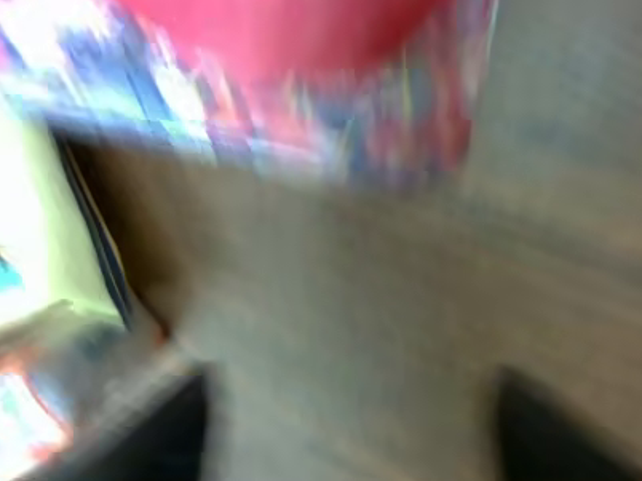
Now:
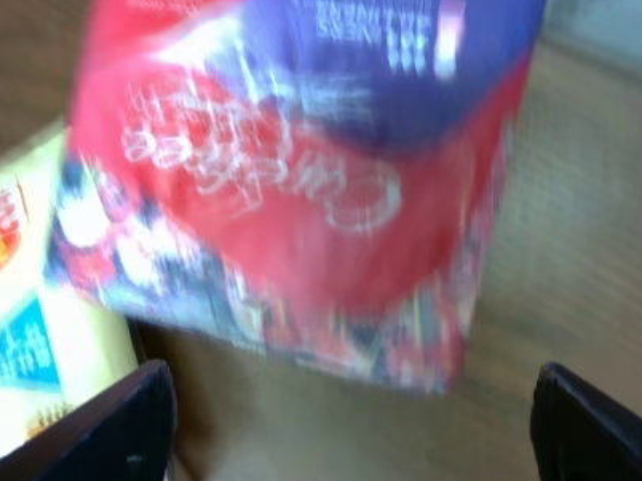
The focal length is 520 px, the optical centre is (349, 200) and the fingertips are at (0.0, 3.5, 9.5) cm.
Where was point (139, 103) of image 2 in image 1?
out of view
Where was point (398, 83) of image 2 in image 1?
out of view
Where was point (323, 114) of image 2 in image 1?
out of view
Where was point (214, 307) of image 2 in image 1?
[139, 93]
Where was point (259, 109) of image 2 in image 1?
out of view
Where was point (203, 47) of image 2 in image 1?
out of view
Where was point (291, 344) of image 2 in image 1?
[242, 134]
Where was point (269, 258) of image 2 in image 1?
[201, 14]
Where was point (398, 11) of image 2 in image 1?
out of view
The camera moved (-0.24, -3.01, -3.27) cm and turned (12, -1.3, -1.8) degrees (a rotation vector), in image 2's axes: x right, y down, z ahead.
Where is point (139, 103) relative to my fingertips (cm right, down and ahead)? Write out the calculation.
In image 1: out of view, so can't triangulate
Estimated depth ≈ 13.7 cm
Right of the camera = (x - centre x) * depth / focal length = (139 - 349) * 13.7 / 520 = -5.5 cm
Down from the camera = (y - centre y) * depth / focal length = (103 - 200) * 13.7 / 520 = -2.6 cm
From the fingertips = (right, down, depth) - fingertips = (-5.5, -2.6, 13.7) - (0.0, 3.5, 9.5) = (-5.5, -6.1, 4.2) cm
Between the fingers? no
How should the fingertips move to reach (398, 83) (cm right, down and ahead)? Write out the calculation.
In image 1: out of view, so can't triangulate
Estimated depth ≈ 12.5 cm
Right of the camera = (x - centre x) * depth / focal length = (398 - 349) * 12.5 / 520 = 1.2 cm
Down from the camera = (y - centre y) * depth / focal length = (83 - 200) * 12.5 / 520 = -2.8 cm
From the fingertips = (right, down, depth) - fingertips = (1.2, -2.8, 12.5) - (0.0, 3.5, 9.5) = (1.2, -6.3, 3.0) cm
Between the fingers? no
